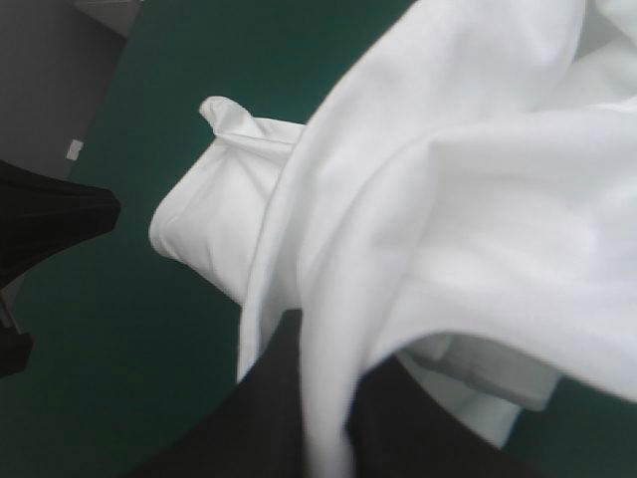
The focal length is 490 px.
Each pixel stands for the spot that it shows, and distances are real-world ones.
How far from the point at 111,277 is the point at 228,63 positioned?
25.9cm

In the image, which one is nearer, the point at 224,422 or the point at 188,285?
the point at 224,422

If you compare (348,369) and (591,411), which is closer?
(348,369)

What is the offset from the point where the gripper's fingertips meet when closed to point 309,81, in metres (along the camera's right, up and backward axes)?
(-0.009, 0.148, -0.301)

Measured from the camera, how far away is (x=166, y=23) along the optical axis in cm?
62.5

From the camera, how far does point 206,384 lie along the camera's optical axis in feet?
1.296

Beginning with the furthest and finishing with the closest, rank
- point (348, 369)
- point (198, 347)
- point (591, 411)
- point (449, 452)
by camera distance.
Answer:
point (198, 347), point (591, 411), point (348, 369), point (449, 452)

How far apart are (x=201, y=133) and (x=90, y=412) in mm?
295

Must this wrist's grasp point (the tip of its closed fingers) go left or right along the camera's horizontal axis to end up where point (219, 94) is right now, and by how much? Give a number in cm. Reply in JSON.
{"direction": "left", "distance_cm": 10.2}

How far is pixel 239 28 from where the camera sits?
517 millimetres

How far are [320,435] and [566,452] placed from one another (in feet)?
0.642

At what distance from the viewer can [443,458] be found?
0.062m

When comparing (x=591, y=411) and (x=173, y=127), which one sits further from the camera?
(x=173, y=127)

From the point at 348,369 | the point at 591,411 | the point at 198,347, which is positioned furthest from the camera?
the point at 198,347

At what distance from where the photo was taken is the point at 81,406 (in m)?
0.496

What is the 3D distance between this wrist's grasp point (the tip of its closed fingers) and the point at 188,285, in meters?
0.346

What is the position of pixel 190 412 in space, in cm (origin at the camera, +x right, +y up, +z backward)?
(-10.2, -15.8, -39.7)

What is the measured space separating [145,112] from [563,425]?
1.741 ft

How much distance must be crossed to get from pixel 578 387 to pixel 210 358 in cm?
27.0

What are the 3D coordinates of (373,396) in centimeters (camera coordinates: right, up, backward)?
(0.9, -2.9, -8.0)

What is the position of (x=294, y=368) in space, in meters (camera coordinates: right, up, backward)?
(-0.004, -0.028, -0.090)

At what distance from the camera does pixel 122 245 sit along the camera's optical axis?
21.10 inches

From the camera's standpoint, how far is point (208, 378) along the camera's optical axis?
0.396 metres

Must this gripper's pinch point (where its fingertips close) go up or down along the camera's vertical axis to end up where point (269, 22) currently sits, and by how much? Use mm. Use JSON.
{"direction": "up", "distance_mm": 222}

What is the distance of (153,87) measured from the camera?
59.8 cm

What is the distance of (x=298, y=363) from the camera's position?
0.300 ft

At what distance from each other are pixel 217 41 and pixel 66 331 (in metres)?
0.364
